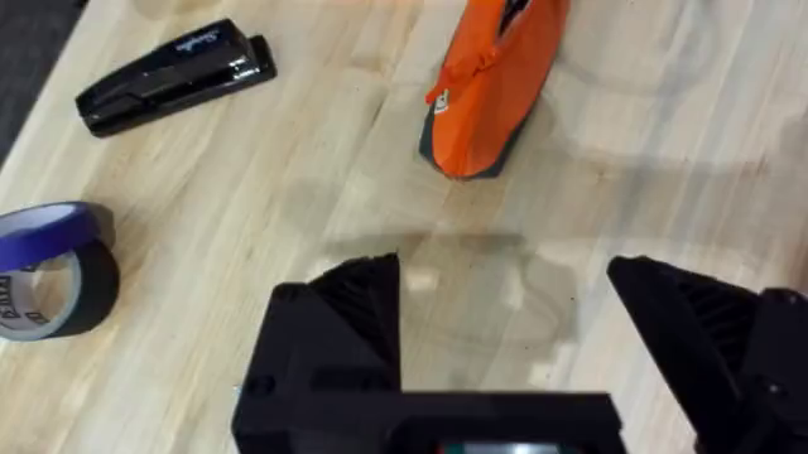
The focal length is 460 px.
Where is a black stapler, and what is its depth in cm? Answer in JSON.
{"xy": [177, 76], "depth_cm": 39.9}
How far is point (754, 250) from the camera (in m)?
0.398
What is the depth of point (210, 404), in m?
0.406
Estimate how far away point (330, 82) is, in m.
0.436
